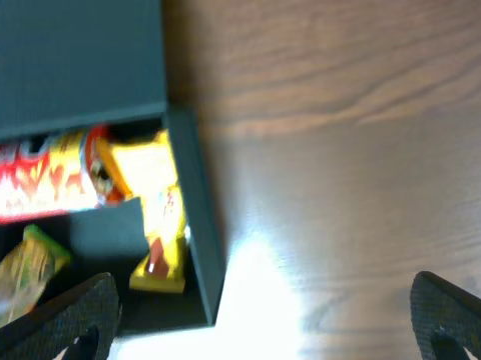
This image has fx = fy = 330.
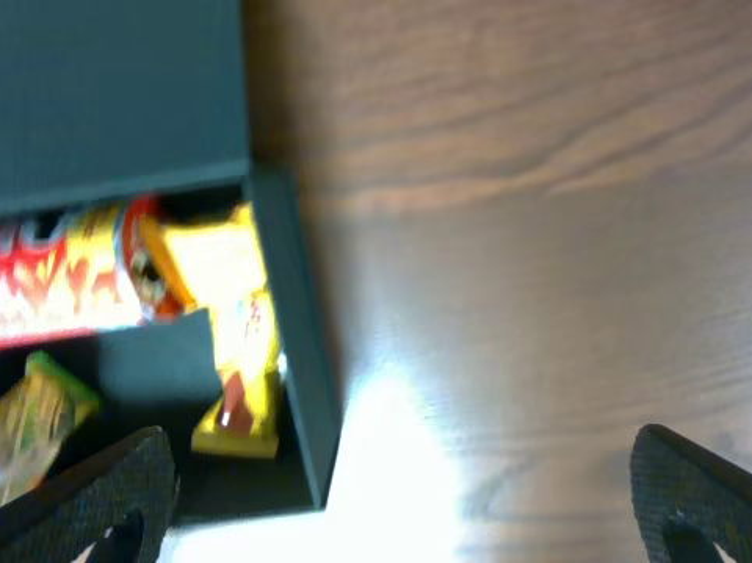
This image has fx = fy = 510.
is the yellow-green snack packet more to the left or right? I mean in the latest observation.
left
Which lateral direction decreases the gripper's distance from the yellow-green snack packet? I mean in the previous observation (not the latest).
left
